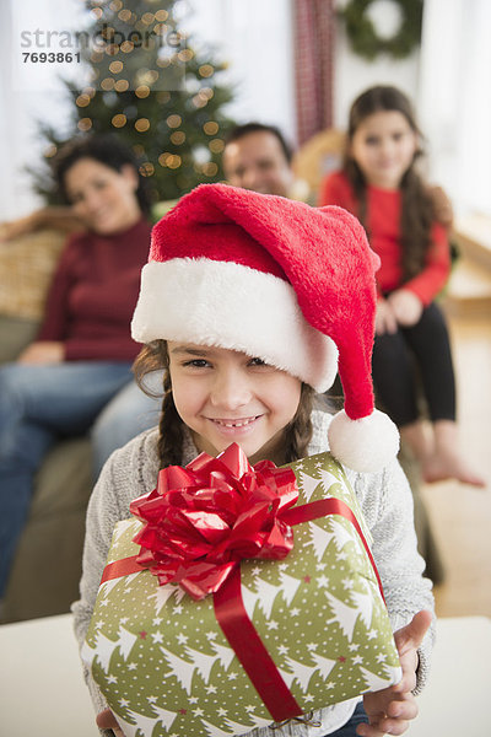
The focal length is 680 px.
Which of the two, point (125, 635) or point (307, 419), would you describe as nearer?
point (125, 635)

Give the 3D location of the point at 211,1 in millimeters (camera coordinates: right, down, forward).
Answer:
(-221, -2401, 4426)

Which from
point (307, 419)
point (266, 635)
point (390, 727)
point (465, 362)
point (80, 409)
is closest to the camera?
point (266, 635)

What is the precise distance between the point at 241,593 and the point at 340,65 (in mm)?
4836

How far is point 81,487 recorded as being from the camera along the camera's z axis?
5.00 ft

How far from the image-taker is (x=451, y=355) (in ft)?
5.94

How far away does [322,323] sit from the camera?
56 cm

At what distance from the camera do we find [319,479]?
0.60m

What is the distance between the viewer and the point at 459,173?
4348 mm

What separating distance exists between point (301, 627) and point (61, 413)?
1.32 metres

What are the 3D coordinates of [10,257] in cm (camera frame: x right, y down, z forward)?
(-76, -36, 219)

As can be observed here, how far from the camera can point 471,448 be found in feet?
7.51

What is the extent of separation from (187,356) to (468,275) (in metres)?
3.45

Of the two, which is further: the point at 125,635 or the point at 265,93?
the point at 265,93

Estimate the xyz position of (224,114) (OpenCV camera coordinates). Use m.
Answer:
(-0.10, -1.21, 3.22)

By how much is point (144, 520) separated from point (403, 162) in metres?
1.56

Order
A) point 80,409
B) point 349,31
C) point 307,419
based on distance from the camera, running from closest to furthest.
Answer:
point 307,419
point 80,409
point 349,31

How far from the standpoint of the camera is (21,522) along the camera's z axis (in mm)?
1483

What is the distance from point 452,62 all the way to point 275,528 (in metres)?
4.43

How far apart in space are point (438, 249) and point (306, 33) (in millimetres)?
3388

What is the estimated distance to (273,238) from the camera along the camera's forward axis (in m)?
0.54

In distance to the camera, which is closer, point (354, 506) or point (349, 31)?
point (354, 506)

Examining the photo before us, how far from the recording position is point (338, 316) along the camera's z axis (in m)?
0.56
